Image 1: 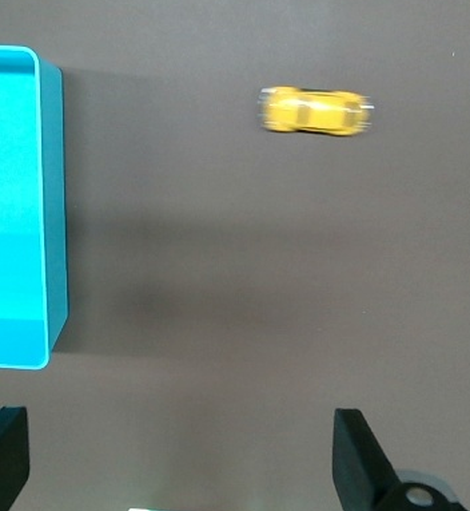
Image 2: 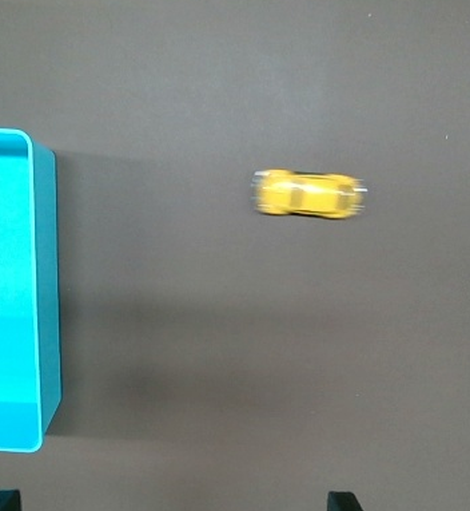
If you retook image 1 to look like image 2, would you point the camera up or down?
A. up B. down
A. up
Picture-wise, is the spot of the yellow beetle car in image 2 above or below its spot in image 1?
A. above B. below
B. below
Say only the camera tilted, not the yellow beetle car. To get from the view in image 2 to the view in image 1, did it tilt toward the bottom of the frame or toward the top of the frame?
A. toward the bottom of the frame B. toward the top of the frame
A. toward the bottom of the frame
